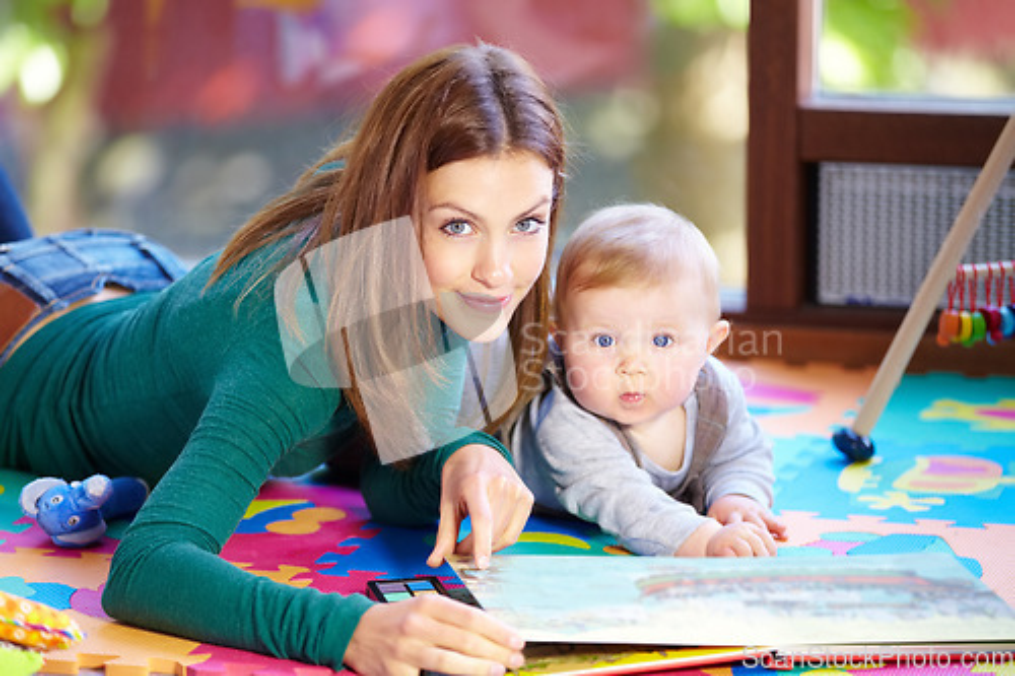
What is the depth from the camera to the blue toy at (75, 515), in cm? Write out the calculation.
Edge pixels: (19, 500), (147, 494)
Real span parallel to the image plane ≈ 9.9 cm
Apparent span = √((147 - 19)² + (500 - 494)²) = 128 px
Focal length ≈ 2680 px
Distance = focal length × real span / apparent span = 2680 × 9.9 / 128 = 207.3 cm
